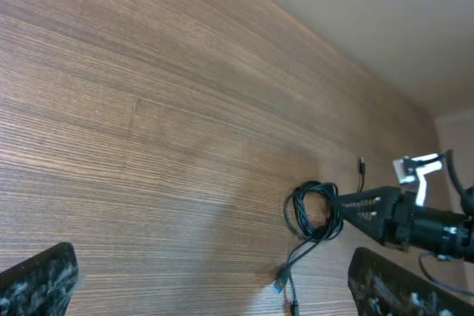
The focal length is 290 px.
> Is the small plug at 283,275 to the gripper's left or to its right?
right
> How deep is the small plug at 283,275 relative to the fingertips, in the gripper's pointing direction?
203 mm
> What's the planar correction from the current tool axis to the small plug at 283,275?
right by 90 mm and down by 237 mm
